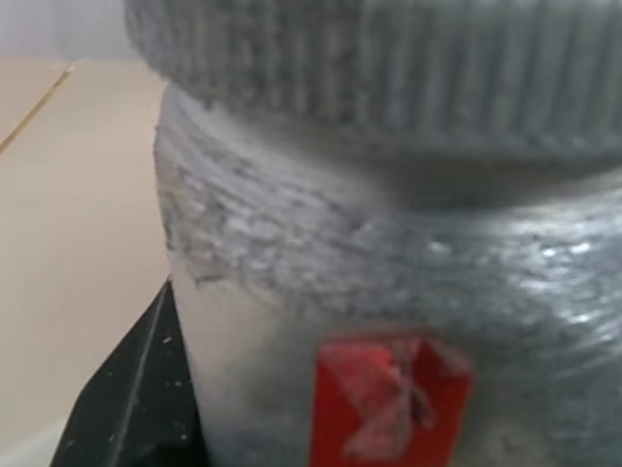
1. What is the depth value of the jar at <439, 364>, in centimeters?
Its depth is about 5.7 cm.
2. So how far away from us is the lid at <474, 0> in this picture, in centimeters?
About 4.5 cm from the camera.
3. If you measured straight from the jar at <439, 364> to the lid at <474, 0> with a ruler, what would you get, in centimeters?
About 3.0 cm.
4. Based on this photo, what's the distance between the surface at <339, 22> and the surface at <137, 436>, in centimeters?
Best guess: 4.0 cm.
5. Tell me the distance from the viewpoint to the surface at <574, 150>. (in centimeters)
Depth: 5.1 cm.
